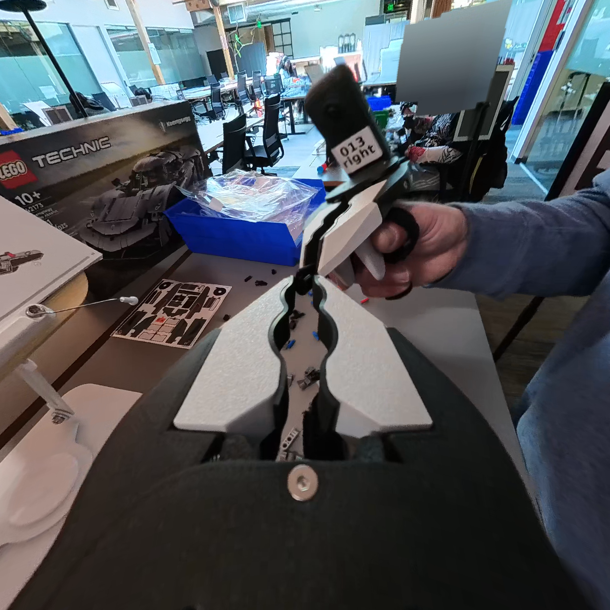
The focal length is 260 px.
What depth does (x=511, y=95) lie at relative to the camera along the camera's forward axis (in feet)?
12.066

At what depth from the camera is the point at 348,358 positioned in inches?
3.23

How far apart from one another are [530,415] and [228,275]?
502 millimetres

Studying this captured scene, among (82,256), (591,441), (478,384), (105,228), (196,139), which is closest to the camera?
(591,441)

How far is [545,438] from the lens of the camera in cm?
23.8

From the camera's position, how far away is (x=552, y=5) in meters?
3.105

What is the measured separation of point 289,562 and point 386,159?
0.278 m

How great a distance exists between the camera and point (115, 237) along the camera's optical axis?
48.9 centimetres

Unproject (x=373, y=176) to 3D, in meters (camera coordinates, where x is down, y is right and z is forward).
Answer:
(-0.105, 0.056, 0.209)

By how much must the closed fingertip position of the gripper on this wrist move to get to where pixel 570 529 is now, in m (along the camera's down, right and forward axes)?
(0.192, 0.209, 0.050)

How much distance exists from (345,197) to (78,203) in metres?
0.464

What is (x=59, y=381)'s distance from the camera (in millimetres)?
374

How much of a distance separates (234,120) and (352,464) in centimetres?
262.9

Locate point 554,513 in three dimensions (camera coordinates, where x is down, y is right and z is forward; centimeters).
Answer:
(17.6, 21.1, 21.6)

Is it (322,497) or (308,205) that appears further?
(308,205)

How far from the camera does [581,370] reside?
219 mm

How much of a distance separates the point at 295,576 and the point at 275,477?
1.4 centimetres

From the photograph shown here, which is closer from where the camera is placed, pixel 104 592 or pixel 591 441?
pixel 104 592

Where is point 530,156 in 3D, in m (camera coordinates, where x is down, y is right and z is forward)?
(-1.888, 2.855, 3.246)

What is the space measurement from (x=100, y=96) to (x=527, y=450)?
660.0 centimetres

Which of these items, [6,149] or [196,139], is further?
[196,139]

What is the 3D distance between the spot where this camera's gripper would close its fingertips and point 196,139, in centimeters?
61.9

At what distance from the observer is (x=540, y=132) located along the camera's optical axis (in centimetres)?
309.5

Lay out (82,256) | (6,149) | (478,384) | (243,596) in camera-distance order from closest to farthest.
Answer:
1. (243,596)
2. (82,256)
3. (478,384)
4. (6,149)

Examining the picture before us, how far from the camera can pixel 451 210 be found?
0.226 metres

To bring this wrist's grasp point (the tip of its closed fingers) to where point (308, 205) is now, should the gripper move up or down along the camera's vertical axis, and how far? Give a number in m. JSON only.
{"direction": "up", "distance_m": 0.203}

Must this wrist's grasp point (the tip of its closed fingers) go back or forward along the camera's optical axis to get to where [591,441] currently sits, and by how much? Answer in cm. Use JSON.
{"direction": "forward", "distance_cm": 4.8}
